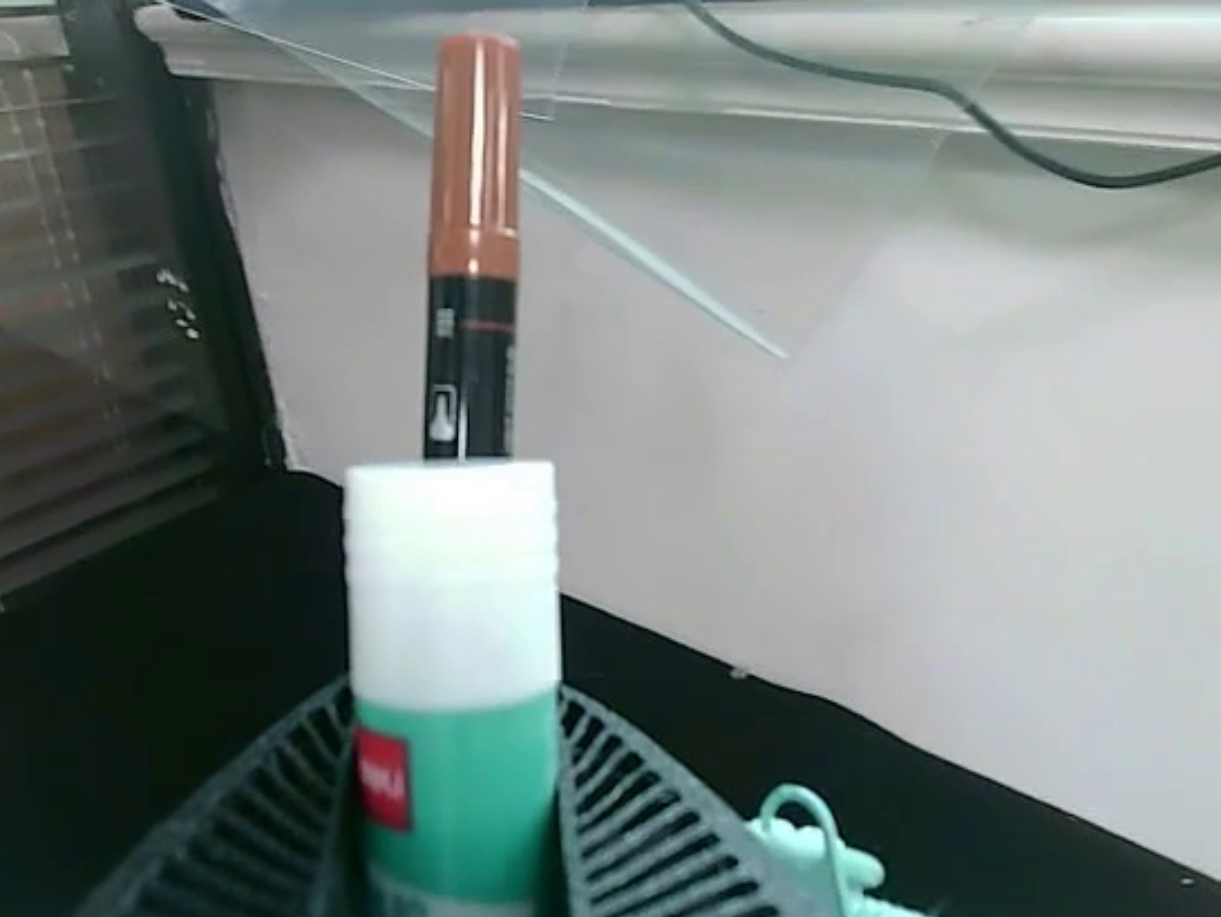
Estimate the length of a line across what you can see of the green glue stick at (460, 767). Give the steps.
Actual size ≈ 2.0 cm
Opposite edges: (359, 771), (556, 765)
Size in pixels = √((556 - 359)² + (771 - 765)²) = 197 px
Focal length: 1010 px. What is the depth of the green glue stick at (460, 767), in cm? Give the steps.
Depth = focal length · actual size / size in pixels = 1010 · 2.0 / 197 = 10.3 cm
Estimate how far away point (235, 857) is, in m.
0.093
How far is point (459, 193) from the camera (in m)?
0.105
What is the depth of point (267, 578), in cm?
71.3
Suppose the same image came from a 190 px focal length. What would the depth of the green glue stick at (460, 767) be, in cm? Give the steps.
Depth = focal length · actual size / size in pixels = 190 · 2.0 / 197 = 1.9 cm
